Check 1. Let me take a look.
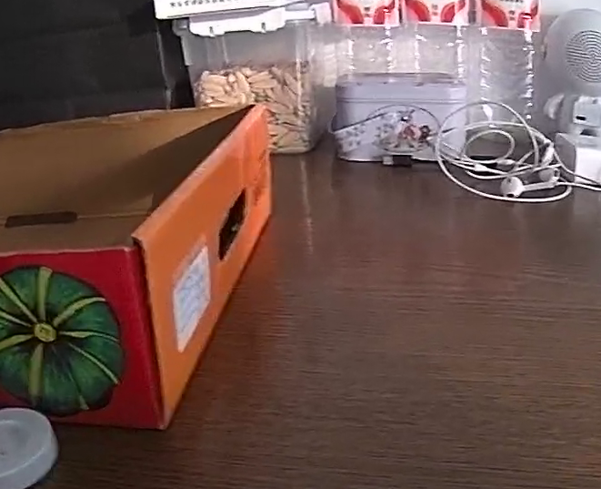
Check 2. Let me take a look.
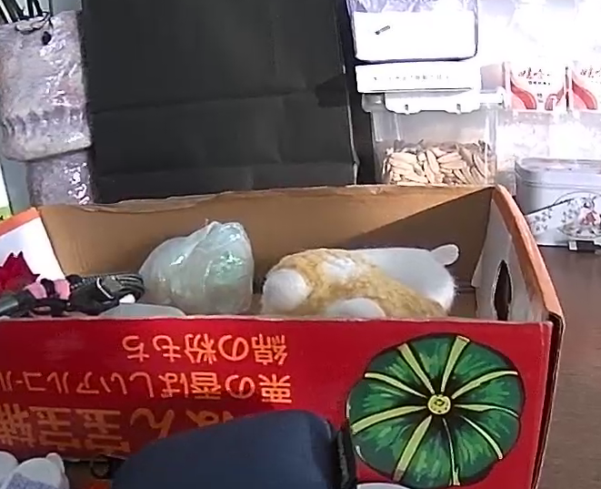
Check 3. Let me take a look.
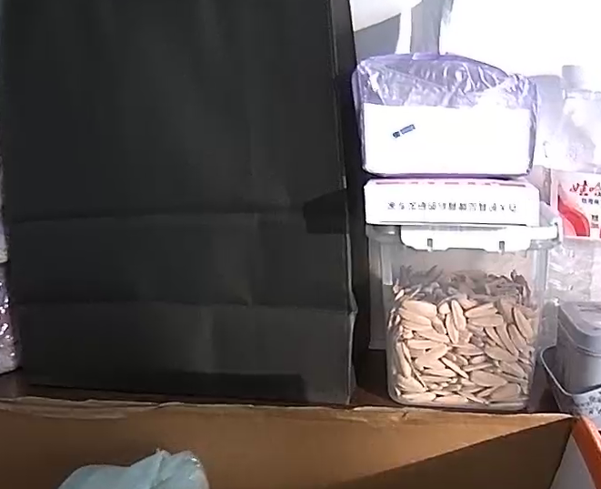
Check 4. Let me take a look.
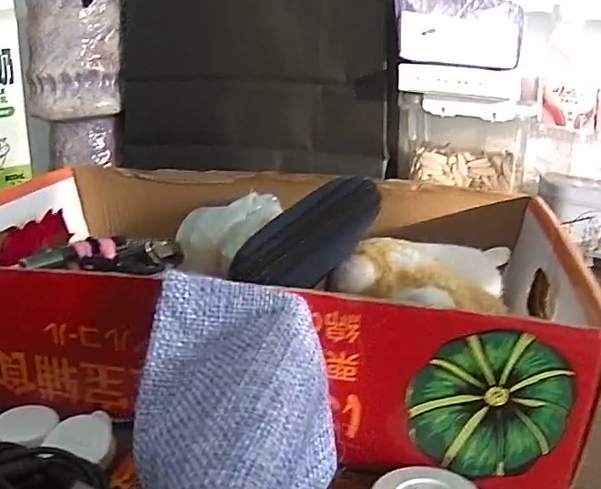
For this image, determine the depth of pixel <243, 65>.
roughly 62 cm
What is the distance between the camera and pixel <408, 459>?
roughly 24 cm
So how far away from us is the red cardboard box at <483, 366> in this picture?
roughly 22 cm
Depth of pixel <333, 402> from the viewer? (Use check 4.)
roughly 24 cm
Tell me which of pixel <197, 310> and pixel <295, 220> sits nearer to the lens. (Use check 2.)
pixel <197, 310>
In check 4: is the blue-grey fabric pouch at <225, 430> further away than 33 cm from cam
no
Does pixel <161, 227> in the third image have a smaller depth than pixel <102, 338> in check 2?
no
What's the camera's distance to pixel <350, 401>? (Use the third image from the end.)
roughly 22 cm
